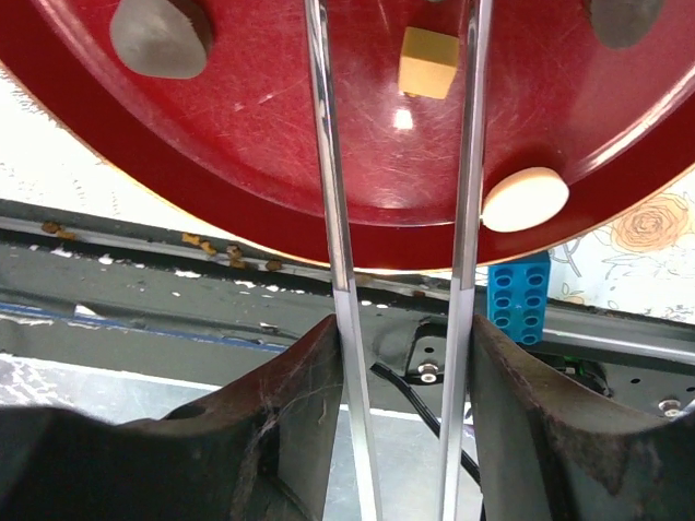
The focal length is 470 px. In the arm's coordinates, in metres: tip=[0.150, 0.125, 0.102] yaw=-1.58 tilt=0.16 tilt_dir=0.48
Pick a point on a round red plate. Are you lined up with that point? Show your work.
Round red plate: pixel (604, 114)
Going straight down, the gripper lands at: (421, 165)
Error right in the image ≈ 0.077 m
Error up in the image ≈ 0.028 m
Image right, in the arm's axes = (cos(yaw), sin(yaw)) = (cos(-1.58), sin(-1.58)) = (-0.009, -1.000)
Image up, in the arm's axes = (-sin(yaw), cos(yaw)) = (1.000, -0.009)
Move = error right × image right + error up × image up = 0.077 × (-0.009, -1.000) + 0.028 × (1.000, -0.009) = (0.027, -0.077) m
Goal = tip + move = (0.150, 0.125) + (0.027, -0.077) = (0.177, 0.048) m
Distance to move = √(0.027² + (-0.077)²) = 0.082 m
Lined up (within 0.02 m)? 0.082 ≥ 0.02, so no
